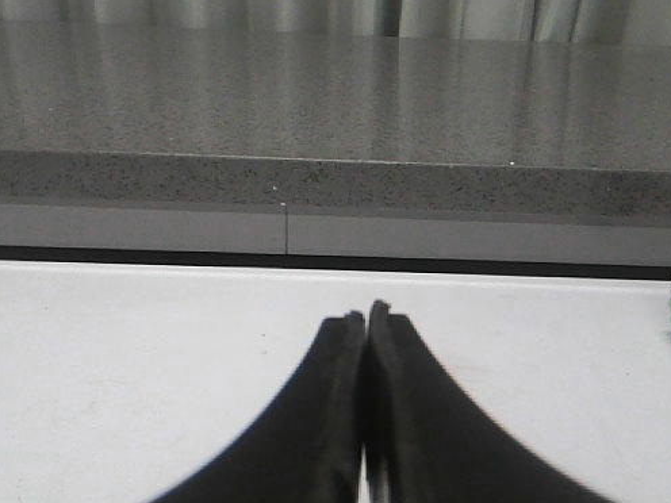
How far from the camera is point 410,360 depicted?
102mm

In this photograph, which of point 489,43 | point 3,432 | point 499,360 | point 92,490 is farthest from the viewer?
point 489,43

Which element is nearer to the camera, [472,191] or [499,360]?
[499,360]

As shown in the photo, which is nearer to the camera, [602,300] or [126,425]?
[126,425]

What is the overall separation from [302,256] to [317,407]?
1.551 ft

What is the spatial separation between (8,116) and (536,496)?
2.035ft

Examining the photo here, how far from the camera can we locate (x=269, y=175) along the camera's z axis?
20.05 inches

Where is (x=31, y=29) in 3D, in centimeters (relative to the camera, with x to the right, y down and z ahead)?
(-45.9, -33.7, 101.1)

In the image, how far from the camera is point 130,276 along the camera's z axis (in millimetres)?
534

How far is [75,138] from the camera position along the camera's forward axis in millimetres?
537

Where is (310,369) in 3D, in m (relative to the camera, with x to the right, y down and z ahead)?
(-0.004, 0.018, 0.101)

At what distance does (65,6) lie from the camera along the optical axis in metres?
1.099

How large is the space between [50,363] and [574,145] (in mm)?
425

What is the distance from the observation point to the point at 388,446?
0.283 feet

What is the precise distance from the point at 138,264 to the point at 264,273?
10.4cm

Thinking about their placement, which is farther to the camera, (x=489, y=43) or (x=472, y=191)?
(x=489, y=43)

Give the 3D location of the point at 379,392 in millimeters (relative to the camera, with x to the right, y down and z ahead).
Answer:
(7, 21, 103)

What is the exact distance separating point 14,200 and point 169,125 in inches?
5.33

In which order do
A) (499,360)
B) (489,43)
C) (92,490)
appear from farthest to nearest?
1. (489,43)
2. (499,360)
3. (92,490)

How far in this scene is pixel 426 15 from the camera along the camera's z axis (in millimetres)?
1050

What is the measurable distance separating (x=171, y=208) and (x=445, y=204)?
0.219 m

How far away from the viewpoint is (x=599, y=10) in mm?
1031

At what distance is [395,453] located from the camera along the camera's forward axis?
80mm
